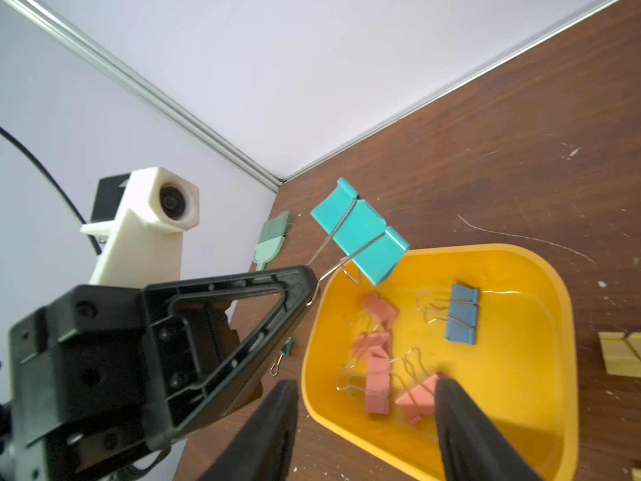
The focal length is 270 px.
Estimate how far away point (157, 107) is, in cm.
61.4
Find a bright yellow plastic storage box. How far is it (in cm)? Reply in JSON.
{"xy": [517, 373], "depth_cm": 22.6}
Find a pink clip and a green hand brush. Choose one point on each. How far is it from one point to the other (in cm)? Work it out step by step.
Pink clip: pixel (378, 306), depth ≈ 34.2 cm
Green hand brush: pixel (276, 226), depth ≈ 67.3 cm
Gap across the image ≈ 24.9 cm
Depth gap = 67.3 - 34.2 = 33.1 cm
Total distance = √(gap across the image² + depth gap²) = √(24.9² + 33.1²) = 41.4 cm
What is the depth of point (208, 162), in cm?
69.3
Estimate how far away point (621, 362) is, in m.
0.18
